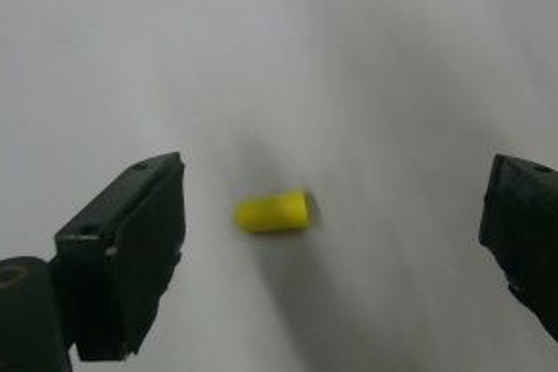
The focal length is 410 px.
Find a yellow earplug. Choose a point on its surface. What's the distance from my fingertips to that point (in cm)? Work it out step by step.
Where the fingertips would meet: at (324, 181), depth ≈ 11.2 cm
Yellow earplug: at (276, 211), depth ≈ 13.2 cm
Ahead = object depth − fingertip depth = 13.2 − 11.2 = 2.0 cm
Right of the fingertips ≈ -1.4 cm
Down from the fingertips ≈ 1.1 cm
Straight-line distance = √(ahead² + right² + down²) = √(2.0² + (-1.4)² + 1.1²) = 2.7 cm
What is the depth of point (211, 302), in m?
0.14
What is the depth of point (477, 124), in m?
0.14
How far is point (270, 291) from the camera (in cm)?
13.8
